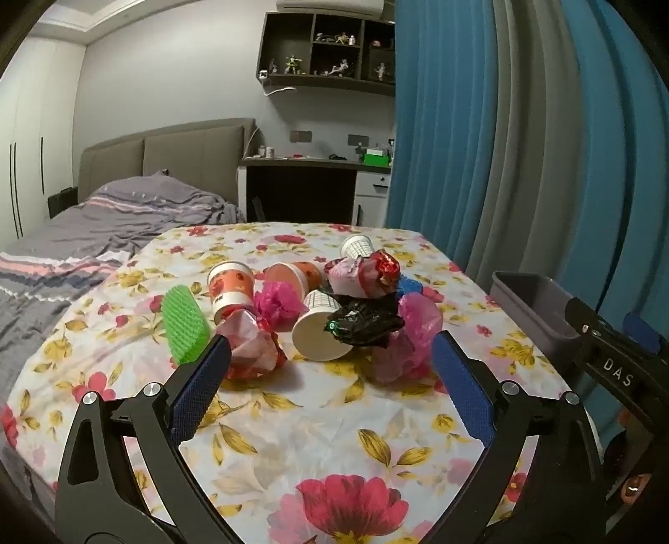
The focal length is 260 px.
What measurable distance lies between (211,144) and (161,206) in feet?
1.96

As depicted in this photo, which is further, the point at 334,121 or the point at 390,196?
the point at 334,121

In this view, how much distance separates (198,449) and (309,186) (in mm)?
1674

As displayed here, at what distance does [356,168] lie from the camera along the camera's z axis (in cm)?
147.0

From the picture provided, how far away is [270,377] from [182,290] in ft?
0.57

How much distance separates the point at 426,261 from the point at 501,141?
0.42 metres

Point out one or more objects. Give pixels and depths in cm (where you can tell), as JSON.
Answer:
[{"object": "green foam net", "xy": [184, 327]}, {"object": "desk", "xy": [309, 167]}, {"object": "crumpled wrapper", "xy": [251, 346], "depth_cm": 22.9}, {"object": "bed", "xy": [83, 235]}, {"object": "black bag", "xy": [366, 323], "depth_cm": 23.9}, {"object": "flowered tablecloth", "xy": [318, 423], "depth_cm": 21.4}]

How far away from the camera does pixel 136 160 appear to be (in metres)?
1.47

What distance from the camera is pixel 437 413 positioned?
227 millimetres

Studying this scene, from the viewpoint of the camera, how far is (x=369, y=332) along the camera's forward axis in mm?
235

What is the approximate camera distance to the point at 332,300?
1.030ft

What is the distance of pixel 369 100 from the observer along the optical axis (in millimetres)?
1749

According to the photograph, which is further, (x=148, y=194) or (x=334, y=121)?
(x=334, y=121)

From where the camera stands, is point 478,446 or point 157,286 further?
point 157,286

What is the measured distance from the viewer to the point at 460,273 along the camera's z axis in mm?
554

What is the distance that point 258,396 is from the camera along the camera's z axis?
9.22 inches

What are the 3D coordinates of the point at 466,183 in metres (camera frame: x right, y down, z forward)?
(0.437, -0.291, 0.725)

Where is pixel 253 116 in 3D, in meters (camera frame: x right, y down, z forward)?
(-0.649, -1.242, 1.702)
